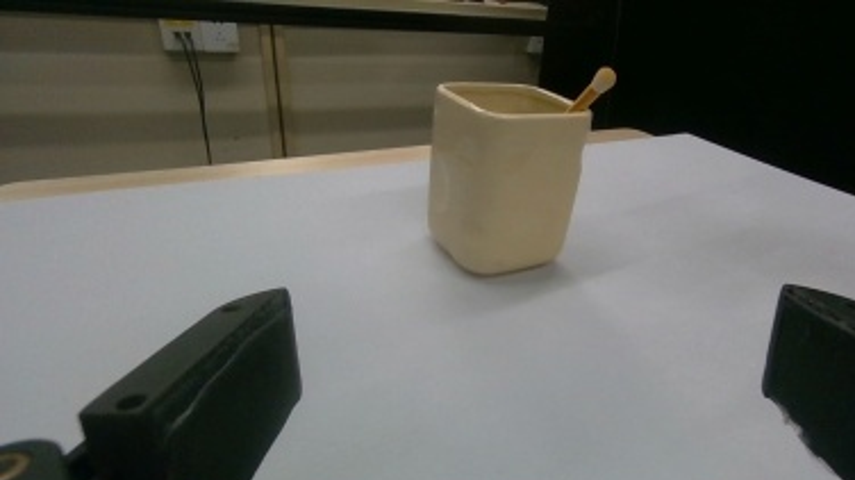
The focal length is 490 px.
<question>Planning a pinch grasp: is the cup narrower than the 4 centimeters finger gap? (Y/N)</question>
<answer>N</answer>
<question>distance camera the cup
Use centimetres.</question>
<answer>~27.7 centimeters</answer>
